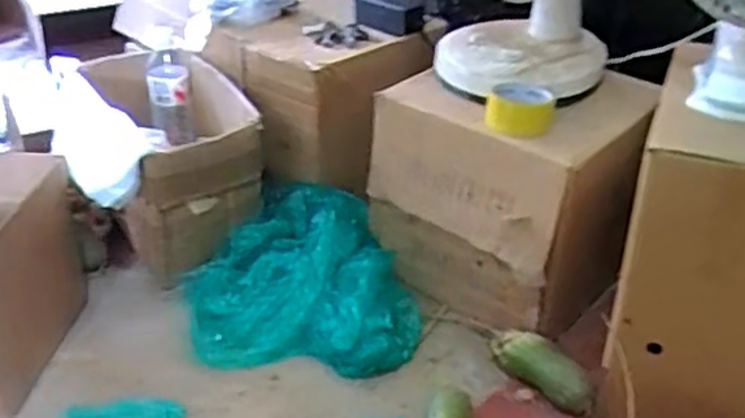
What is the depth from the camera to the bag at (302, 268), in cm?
114.5
